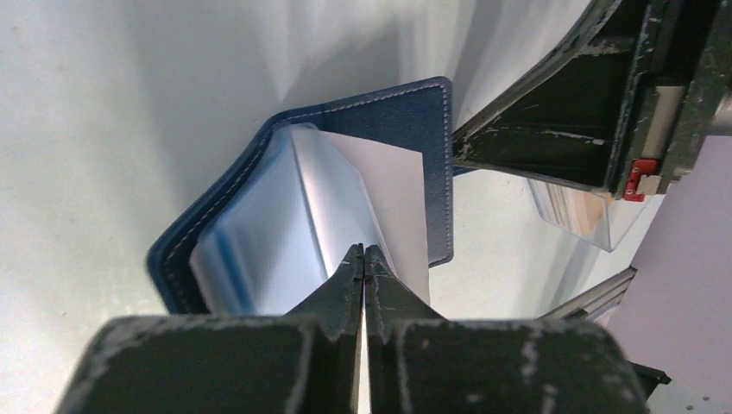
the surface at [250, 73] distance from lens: 5.3 inches.
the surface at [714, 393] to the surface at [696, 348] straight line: 2.9 inches.
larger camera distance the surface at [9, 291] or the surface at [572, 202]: The surface at [572, 202].
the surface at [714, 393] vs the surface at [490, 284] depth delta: 11.2 inches.
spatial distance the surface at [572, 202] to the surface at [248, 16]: 9.6 inches.
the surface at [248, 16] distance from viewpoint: 5.0 inches.
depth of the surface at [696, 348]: 24.6 inches.
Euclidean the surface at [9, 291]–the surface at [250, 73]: 4.1 inches.
